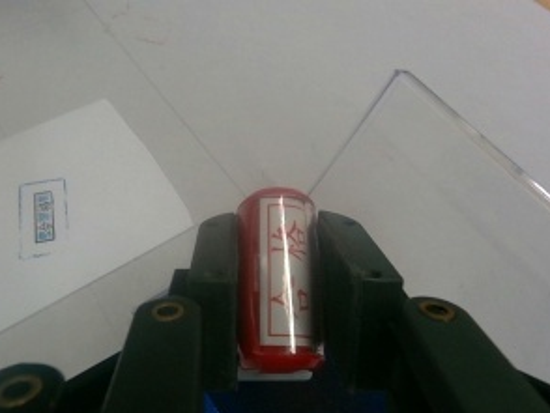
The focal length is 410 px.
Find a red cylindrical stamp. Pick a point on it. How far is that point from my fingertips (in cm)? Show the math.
Where the fingertips would meet: at (272, 247), depth ≈ 11.2 cm
Red cylindrical stamp: at (277, 210), depth ≈ 9.9 cm
Ahead = object depth - fingertip depth = 9.9 - 11.2 = -1.3 cm
Right of the fingertips ≈ 0.0 cm
Down from the fingertips ≈ -1.0 cm
Straight-line distance = √(ahead² + right² + down²) = √((-1.3)² + 0.0² + (-1.0)²) = 1.6 cm
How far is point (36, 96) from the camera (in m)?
0.25
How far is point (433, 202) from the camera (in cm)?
22.4
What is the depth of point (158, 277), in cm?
19.6
